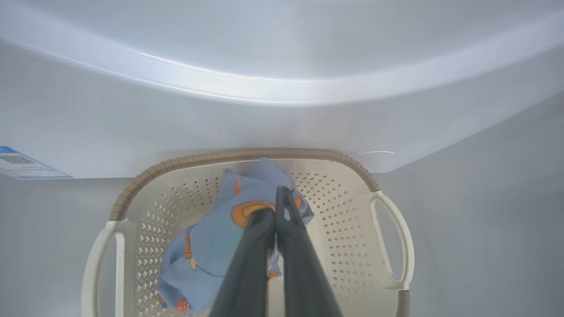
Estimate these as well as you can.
**Question:** Tell me the distance between the spot at (495, 37) and the spot at (504, 261). [cm] A rough figure will do.
**Answer:** around 54 centimetres

**Question:** How far apart are the spot at (473, 42) and the spot at (396, 200) in real space, point to point? [cm] A rough figure will do.
**Answer:** around 34 centimetres

**Question:** At what distance from the camera does the spot at (495, 37) appear? [cm] A rough figure will do.
**Answer:** around 15 centimetres

**Question:** Camera distance of the spot at (504, 261)? [cm] A rough figure will do.
**Answer:** around 44 centimetres

**Question:** How far apart are the spot at (72, 300) and the spot at (316, 96) in real space, point to point? [cm] A rough figure will do.
**Answer:** around 37 centimetres

